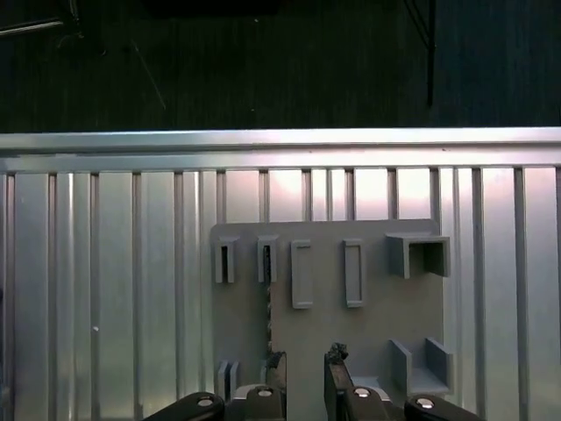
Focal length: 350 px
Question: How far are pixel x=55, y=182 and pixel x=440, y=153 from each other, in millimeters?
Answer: 365 mm

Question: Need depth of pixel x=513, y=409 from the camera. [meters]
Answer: 0.320 m

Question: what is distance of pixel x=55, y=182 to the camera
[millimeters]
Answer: 326 mm

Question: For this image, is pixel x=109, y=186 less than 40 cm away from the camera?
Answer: yes

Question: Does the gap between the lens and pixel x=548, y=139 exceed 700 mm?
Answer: no

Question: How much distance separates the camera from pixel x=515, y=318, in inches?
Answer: 12.7 in

